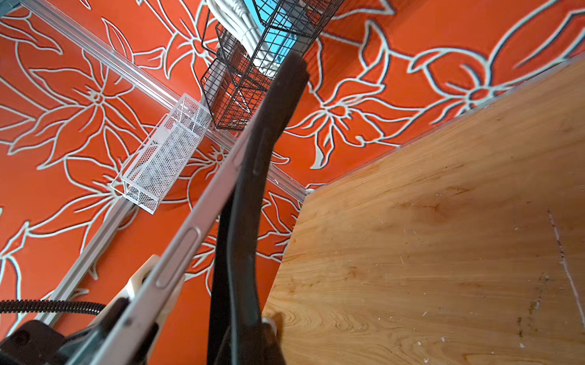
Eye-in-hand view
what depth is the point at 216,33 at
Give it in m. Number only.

0.512

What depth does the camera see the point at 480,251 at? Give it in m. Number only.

0.328

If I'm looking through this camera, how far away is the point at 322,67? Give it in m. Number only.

0.525

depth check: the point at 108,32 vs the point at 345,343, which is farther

point at 108,32

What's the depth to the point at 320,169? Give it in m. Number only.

0.767

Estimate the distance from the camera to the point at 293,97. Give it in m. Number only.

0.101

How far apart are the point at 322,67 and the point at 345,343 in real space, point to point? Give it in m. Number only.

0.445

